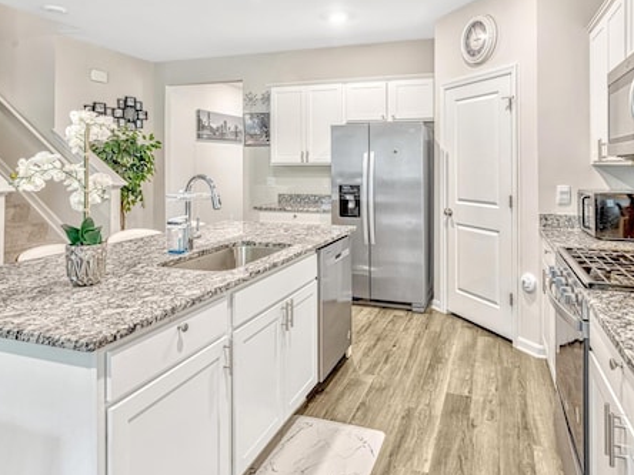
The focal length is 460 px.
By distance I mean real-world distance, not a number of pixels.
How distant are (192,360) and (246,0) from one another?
10.5ft

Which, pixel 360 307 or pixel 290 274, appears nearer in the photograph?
pixel 290 274

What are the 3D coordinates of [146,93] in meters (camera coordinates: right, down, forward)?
(-2.15, -1.83, 5.87)

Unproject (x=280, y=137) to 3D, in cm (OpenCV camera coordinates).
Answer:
(-40, -112, 512)

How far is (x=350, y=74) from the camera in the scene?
16.3 feet

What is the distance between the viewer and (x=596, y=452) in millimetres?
1428

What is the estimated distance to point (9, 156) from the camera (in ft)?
16.7

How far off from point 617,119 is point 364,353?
84.5 inches

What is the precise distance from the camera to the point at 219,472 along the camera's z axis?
1.69 m

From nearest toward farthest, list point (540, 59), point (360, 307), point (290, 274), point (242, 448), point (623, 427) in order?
point (623, 427) < point (242, 448) < point (290, 274) < point (540, 59) < point (360, 307)

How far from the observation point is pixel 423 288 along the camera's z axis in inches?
167

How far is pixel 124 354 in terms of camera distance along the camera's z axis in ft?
4.10

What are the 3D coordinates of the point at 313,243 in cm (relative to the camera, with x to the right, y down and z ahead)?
(-2, 3, 254)

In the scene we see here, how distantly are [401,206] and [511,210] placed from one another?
109cm

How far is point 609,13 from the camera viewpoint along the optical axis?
2.44m

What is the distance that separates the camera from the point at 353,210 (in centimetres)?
445

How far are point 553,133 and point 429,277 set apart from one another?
1.79 metres

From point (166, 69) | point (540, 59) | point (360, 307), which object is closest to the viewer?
point (540, 59)

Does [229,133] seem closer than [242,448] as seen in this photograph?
No

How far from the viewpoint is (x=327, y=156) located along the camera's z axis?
492cm

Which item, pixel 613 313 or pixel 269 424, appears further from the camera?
pixel 269 424

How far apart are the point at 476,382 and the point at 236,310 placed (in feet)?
5.85

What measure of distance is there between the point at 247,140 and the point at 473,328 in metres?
3.30
